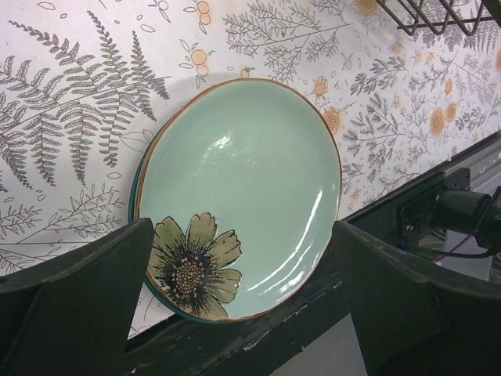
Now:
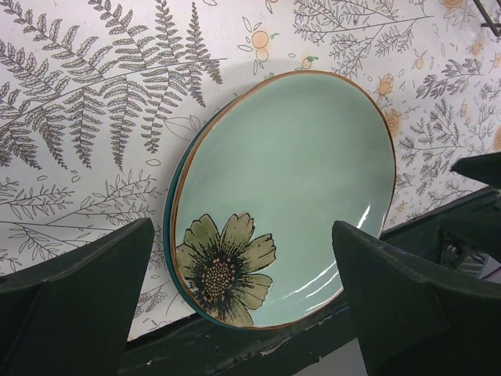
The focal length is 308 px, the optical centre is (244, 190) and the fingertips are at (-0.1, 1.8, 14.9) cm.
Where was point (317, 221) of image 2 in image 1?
[276, 214]
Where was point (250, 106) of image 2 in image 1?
[195, 114]
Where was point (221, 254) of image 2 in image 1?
[188, 253]
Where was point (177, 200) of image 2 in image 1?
[138, 204]
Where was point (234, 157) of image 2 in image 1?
[187, 162]
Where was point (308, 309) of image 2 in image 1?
[279, 298]
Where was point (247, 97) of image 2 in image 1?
[191, 106]
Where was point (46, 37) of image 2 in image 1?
[1, 73]
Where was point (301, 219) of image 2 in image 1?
[259, 213]
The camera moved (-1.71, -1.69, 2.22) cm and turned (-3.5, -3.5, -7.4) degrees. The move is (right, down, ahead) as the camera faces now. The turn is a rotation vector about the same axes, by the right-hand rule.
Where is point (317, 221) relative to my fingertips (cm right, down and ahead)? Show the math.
In image 1: (276, 214)
Lens distortion: small
Without the rotation = (276, 214) rotated by (3.5, 3.5, 7.4) degrees = (293, 200)
Parallax in x = 293 - 317 = -24 px
Pixels from centre = 293 - 244 = 49 px
Depth = (focal length * move right - pixels from centre * move ahead) / parallax = (308 * (-1.71) - 49 * 2.22) / (-24) = (-526.68 - 108.78) / (-24) = -635.46 / (-24) = 26.5 cm
Right of the camera = (x - centre x) * depth / focal length = (317 - 244) * 26.5 / 308 = 6.3 cm
Down from the camera = (y - centre y) * depth / focal length = (221 - 190) * 26.5 / 308 = 2.7 cm
From the fingertips = (right, down, depth) - fingertips = (6.3, 2.7, 26.5) - (-0.1, 1.8, 14.9) = (6.4, 0.9, 11.6) cm
Between the fingers? no
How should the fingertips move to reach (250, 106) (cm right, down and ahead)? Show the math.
In image 1: (195, 114)
Lens distortion: small
Without the rotation = (195, 114) rotated by (3.5, 3.5, 7.4) degrees = (225, 90)
Parallax in x = 225 - 250 = -25 px
Pixels from centre = 225 - 244 = -19 px
Depth = (focal length * move right - pixels from centre * move ahead) / parallax = (308 * (-1.71) - (-19) * 2.22) / (-25) = (-526.68 - (-42.18)) / (-25) = -484.5 / (-25) = 19.4 cm
Right of the camera = (x - centre x) * depth / focal length = (250 - 244) * 19.4 / 308 = 0.4 cm
Down from the camera = (y - centre y) * depth / focal length = (106 - 190) * 19.4 / 308 = -5.3 cm
From the fingertips = (right, down, depth) - fingertips = (0.4, -5.3, 19.4) - (-0.1, 1.8, 14.9) = (0.5, -7.1, 4.5) cm
Between the fingers? no
